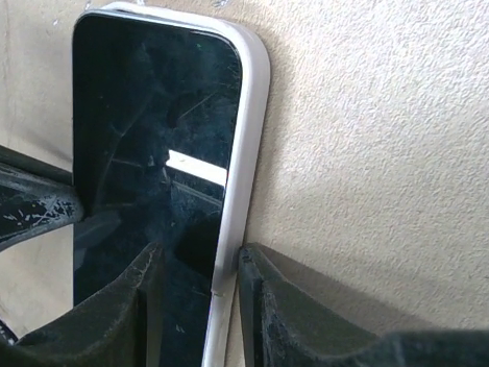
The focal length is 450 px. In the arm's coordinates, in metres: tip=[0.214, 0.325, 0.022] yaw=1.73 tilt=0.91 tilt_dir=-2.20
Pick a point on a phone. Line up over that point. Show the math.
Phone: pixel (169, 65)
Spot straight below the gripper: (201, 251)
Gap right in the image ~ -0.010 m
Gap up in the image ~ 0.059 m
Image right, in the arm's axes = (cos(yaw), sin(yaw)) = (cos(1.73), sin(1.73)) = (-0.159, 0.987)
Image up, in the arm's axes = (-sin(yaw), cos(yaw)) = (-0.987, -0.159)
Move = gap right * image right + gap up * image up = -0.010 * (-0.159, 0.987) + 0.059 * (-0.987, -0.159) = (-0.057, -0.019) m
Goal = tip + move = (0.214, 0.325) + (-0.057, -0.019) = (0.157, 0.306) m
Length of the move = sqrt((-0.057)**2 + (-0.019)**2) = 0.060 m
Lined up before moving (within 0.02 m)? 0.060 >= 0.02, so no
